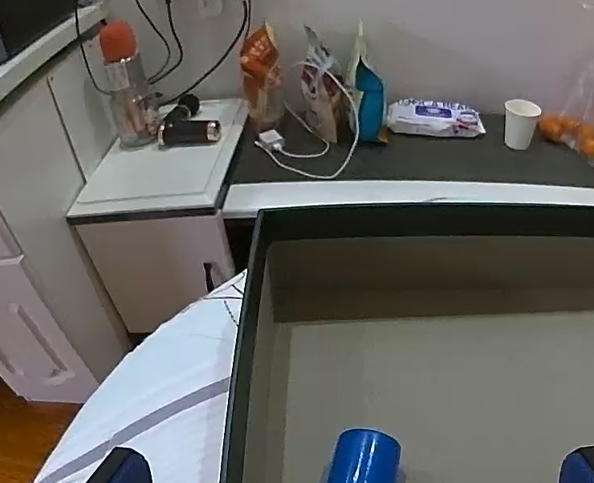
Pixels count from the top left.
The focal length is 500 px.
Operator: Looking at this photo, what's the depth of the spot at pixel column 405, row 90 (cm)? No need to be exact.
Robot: 102
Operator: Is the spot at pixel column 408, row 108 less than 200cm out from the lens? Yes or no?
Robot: Yes
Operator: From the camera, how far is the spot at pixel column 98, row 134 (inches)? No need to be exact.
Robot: 38
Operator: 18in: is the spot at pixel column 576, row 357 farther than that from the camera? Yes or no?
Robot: No
